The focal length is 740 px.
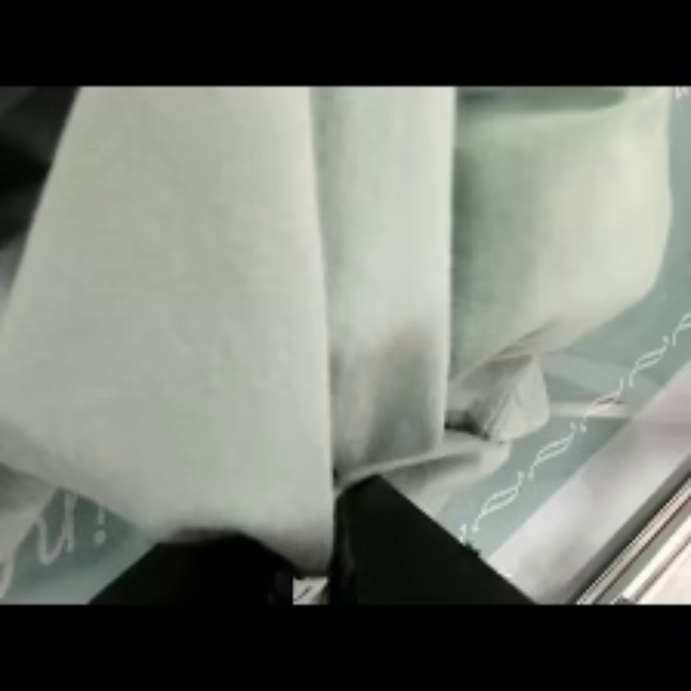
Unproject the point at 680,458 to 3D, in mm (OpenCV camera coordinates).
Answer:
(182, 51, 376)

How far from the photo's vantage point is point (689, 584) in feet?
1.26

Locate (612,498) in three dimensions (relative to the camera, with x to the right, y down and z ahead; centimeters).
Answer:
(13.7, 6.7, 35.1)

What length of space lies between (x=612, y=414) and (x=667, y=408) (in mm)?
43

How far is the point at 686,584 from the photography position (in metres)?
0.38

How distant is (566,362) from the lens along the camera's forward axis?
31.8cm

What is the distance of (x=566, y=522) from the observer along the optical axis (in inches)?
13.19

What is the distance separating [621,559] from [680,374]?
0.10 metres

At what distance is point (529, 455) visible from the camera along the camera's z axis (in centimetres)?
31.4

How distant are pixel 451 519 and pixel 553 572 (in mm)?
75

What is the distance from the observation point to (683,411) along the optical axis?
1.219 ft

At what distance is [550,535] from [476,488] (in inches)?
2.21

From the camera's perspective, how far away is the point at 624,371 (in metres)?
0.34

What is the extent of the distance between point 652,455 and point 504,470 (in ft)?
0.34

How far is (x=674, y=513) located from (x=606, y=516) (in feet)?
0.17

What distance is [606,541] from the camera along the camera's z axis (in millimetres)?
354

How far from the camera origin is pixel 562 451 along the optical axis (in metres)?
0.33

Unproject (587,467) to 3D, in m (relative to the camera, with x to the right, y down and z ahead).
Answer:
(0.121, 0.050, 0.336)
